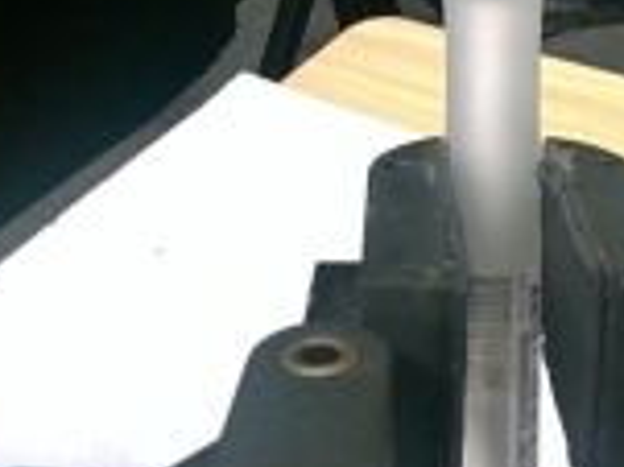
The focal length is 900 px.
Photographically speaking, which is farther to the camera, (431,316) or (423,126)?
(423,126)

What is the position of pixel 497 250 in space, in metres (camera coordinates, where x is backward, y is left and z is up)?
(-0.088, -0.019, -0.002)

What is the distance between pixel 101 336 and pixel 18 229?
101.8 cm

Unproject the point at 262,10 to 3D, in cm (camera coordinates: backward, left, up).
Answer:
(-161.3, 8.6, 40.2)

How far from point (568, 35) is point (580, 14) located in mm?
54

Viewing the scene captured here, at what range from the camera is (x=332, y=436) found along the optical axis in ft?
0.207

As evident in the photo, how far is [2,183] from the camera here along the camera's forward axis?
4.042ft

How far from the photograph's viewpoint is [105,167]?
4.449 feet

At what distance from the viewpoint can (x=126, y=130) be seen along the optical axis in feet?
4.443

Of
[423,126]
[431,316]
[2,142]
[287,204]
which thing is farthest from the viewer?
[2,142]

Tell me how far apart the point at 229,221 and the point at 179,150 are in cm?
6.1

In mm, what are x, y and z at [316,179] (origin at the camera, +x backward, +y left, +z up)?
(-381, -3, 23)

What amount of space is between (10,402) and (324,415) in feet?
0.972

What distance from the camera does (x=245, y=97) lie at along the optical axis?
43.8 cm

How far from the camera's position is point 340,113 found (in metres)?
0.410

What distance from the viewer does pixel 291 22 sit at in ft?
4.401

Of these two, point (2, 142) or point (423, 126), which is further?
point (2, 142)

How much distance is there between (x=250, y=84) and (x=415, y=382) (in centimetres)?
38.1

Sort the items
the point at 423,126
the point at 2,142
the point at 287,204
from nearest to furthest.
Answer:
the point at 287,204
the point at 423,126
the point at 2,142

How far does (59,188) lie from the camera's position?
51.29 inches

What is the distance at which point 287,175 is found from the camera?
0.389 m

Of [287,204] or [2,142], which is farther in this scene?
[2,142]

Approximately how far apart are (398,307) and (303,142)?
0.330 meters
